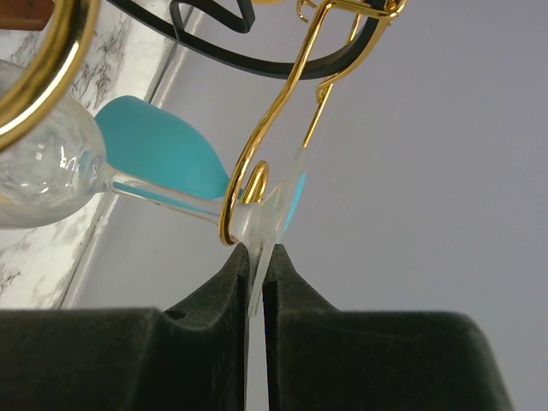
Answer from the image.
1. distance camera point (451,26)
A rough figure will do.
Approx. 43 centimetres
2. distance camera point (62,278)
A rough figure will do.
Approx. 45 centimetres
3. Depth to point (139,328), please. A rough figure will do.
Approx. 3 centimetres
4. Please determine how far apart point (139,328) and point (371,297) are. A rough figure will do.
Approx. 43 centimetres
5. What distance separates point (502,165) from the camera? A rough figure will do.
Approx. 41 centimetres
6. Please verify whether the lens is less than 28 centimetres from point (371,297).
No
